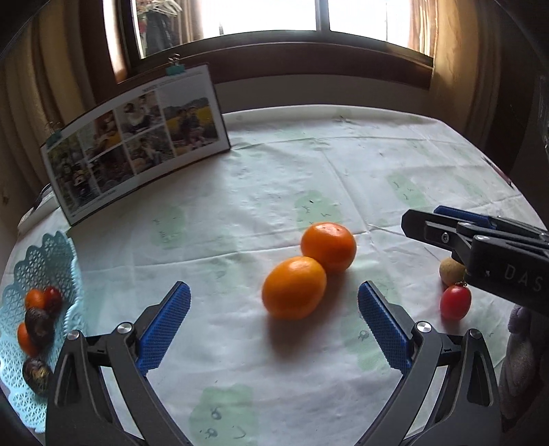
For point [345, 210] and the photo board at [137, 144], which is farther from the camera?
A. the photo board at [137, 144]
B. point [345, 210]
A
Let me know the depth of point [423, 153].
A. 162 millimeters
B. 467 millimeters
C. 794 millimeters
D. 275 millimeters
D
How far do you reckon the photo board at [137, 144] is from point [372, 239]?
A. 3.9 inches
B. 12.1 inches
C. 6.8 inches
B
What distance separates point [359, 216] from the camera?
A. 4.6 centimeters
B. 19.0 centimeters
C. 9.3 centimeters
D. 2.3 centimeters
B
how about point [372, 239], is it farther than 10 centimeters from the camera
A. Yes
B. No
A
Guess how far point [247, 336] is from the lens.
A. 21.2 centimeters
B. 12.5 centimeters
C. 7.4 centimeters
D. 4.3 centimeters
B
